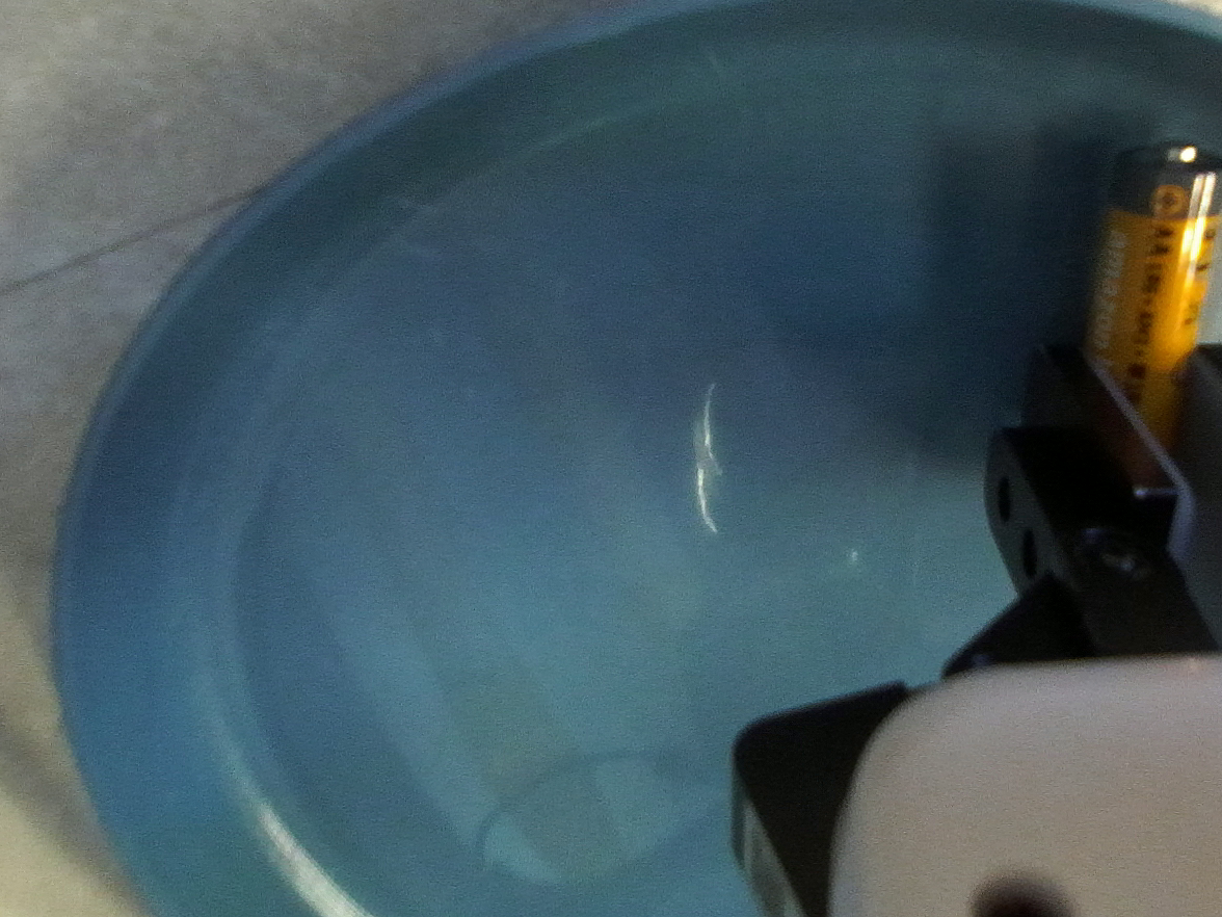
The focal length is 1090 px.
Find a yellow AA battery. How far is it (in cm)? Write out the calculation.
Location: (1156, 263)
Edges: (1094, 280), (1203, 300)
Span in pixels = √((1203 - 1094)² + (300 - 280)²) = 111 px
Physical span ≈ 1.4 cm
Depth = focal length × physical span / span in pixels = 1090 × 1.4 / 111 = 13.7 cm
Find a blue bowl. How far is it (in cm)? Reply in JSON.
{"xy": [186, 450], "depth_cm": 17.0}
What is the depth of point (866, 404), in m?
0.169
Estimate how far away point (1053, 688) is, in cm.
7.9
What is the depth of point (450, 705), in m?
0.200
